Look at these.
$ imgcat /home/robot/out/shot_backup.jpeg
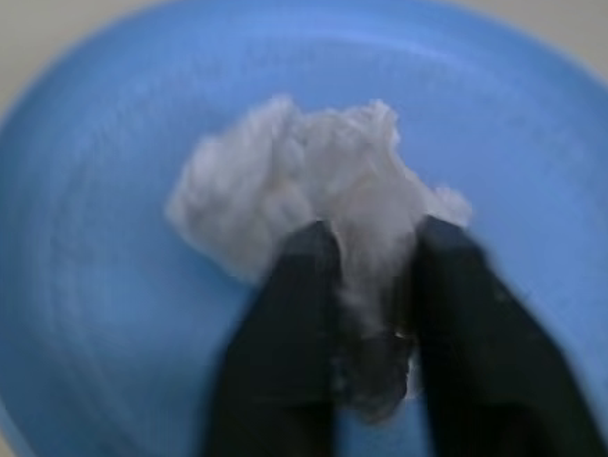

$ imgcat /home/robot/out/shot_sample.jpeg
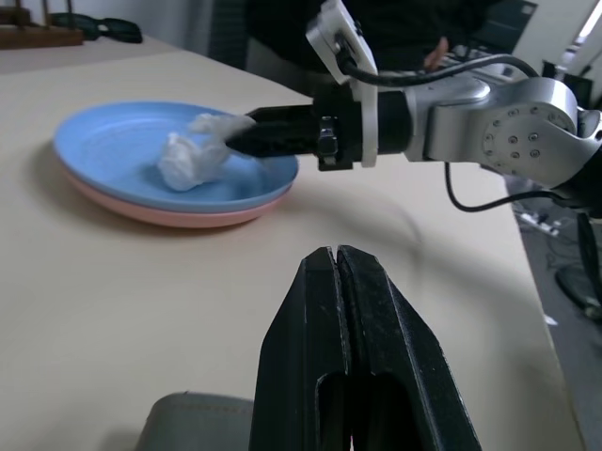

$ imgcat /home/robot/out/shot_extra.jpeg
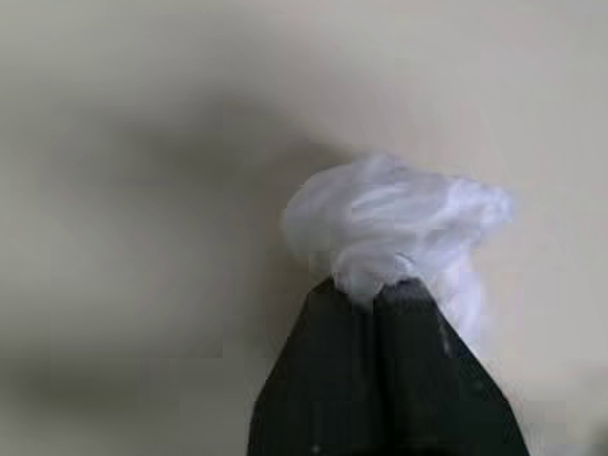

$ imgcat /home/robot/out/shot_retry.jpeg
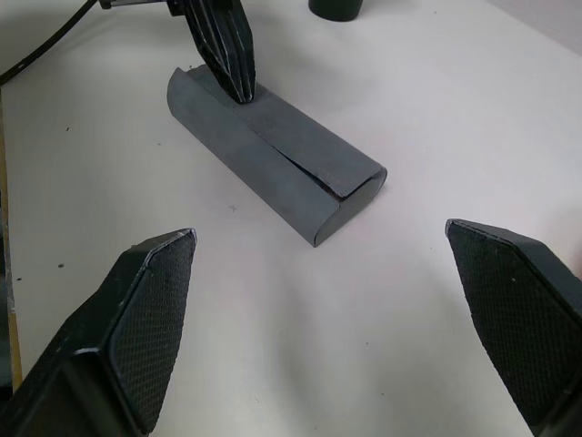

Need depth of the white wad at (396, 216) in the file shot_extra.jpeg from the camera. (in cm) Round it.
9 centimeters.
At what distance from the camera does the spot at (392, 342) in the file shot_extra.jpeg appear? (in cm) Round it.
7 centimeters.
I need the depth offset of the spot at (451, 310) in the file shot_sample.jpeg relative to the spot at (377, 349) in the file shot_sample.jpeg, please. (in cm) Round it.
22 centimeters.
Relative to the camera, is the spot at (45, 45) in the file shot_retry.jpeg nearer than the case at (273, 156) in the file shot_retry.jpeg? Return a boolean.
False
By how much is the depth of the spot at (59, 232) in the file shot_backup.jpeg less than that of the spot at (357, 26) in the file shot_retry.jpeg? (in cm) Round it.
26 centimeters.
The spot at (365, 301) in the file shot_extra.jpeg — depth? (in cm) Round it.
8 centimeters.
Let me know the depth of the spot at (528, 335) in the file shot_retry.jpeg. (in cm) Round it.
7 centimeters.
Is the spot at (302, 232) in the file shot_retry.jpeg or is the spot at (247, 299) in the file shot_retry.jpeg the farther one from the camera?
The spot at (302, 232) in the file shot_retry.jpeg.
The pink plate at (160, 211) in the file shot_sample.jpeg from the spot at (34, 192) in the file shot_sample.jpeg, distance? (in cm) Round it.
10 centimeters.
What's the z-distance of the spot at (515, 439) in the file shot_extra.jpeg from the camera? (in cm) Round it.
6 centimeters.
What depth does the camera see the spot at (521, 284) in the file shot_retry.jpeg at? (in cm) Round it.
7 centimeters.
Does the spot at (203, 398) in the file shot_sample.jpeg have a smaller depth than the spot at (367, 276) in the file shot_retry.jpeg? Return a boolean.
True
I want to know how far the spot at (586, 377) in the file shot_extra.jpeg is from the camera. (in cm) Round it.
13 centimeters.
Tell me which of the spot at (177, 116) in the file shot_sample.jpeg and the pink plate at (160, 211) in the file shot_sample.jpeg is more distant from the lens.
The spot at (177, 116) in the file shot_sample.jpeg.
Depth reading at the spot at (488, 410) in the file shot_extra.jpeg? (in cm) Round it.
6 centimeters.
